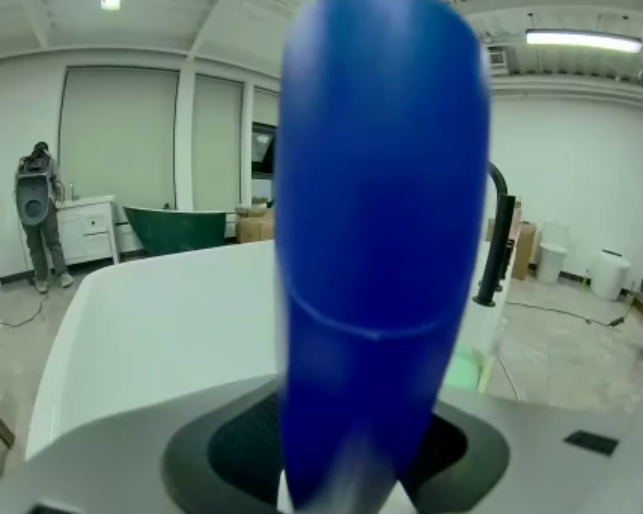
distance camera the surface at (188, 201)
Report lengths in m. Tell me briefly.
Maybe 2.91 m.
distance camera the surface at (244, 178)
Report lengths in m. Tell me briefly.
Maybe 3.38 m.
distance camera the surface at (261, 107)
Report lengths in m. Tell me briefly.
Maybe 3.32 m.
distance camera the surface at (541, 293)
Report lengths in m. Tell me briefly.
Maybe 1.79 m.
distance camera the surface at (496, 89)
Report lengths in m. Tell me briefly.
Maybe 2.27 m.
